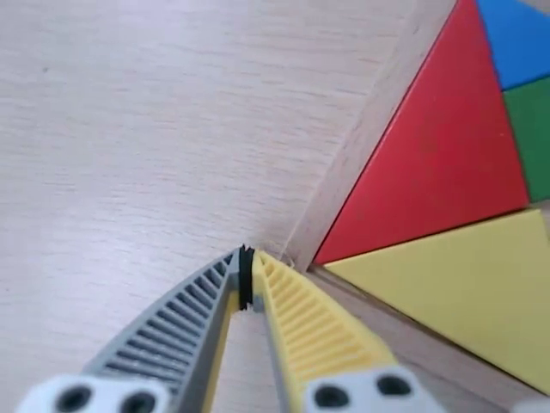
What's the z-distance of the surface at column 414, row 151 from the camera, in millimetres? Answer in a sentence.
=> I'd estimate 124 millimetres.
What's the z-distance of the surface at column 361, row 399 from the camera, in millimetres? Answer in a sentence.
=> I'd estimate 71 millimetres.
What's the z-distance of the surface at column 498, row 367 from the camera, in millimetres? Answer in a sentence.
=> I'd estimate 126 millimetres.
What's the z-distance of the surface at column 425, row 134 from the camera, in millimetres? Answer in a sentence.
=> I'd estimate 123 millimetres.
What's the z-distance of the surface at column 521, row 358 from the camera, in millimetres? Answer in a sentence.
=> I'd estimate 125 millimetres.
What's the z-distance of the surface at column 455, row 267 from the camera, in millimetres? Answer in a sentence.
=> I'd estimate 123 millimetres.
